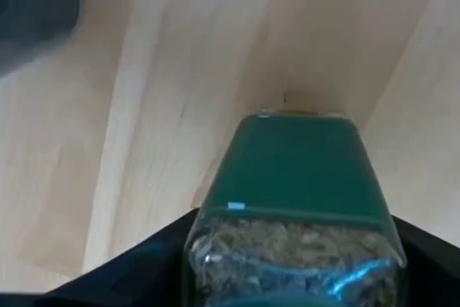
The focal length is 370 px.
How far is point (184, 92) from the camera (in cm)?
13.9
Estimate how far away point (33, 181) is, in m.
0.164
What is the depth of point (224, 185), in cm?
8.4
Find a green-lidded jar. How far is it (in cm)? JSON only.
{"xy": [293, 235], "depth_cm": 7.2}
